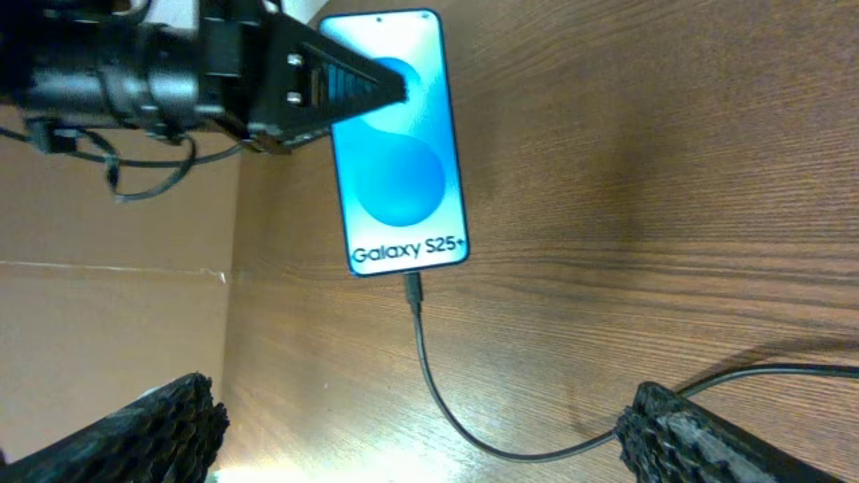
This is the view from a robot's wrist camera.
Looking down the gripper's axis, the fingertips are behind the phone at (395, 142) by 18.9 cm.
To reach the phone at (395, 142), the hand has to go left.
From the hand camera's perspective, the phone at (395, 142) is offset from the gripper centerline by 1.6 cm up.
